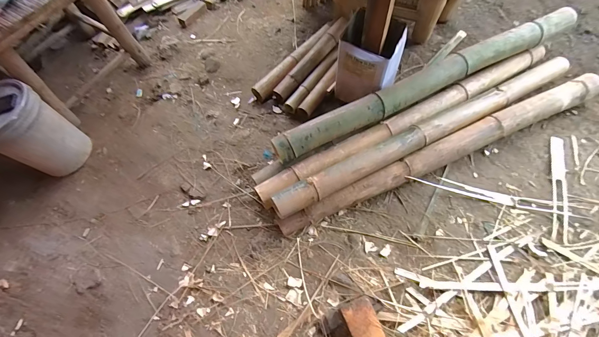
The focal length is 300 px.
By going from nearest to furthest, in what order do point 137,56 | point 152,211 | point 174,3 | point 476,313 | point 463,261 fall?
point 476,313, point 463,261, point 152,211, point 137,56, point 174,3

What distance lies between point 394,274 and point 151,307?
94.1 cm

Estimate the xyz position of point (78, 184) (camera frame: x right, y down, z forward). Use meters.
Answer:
(-1.077, 0.078, 1.443)

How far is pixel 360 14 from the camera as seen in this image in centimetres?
134.4

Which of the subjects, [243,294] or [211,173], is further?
[211,173]

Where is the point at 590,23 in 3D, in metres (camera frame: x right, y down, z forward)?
(1.792, -0.891, 1.827)

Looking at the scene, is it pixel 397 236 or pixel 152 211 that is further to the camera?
pixel 152 211

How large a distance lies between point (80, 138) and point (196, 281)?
95.0 cm

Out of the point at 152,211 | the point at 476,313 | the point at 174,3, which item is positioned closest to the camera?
the point at 476,313

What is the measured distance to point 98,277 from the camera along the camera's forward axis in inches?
46.50

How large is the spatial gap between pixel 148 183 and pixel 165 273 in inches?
17.55

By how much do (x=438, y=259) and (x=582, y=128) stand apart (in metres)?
1.05

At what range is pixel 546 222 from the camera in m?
1.22

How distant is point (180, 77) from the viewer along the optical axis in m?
1.75

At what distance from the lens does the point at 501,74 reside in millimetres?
1430

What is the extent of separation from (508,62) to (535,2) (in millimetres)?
854

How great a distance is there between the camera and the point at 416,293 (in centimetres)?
109.8

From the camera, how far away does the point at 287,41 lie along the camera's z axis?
181.3 centimetres

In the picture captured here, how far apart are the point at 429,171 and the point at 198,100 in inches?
49.32

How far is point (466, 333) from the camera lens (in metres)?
1.01

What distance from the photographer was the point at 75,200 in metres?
1.41

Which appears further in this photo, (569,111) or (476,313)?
(569,111)

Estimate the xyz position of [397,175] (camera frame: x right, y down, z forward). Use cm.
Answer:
(39.8, 2.9, 120.9)
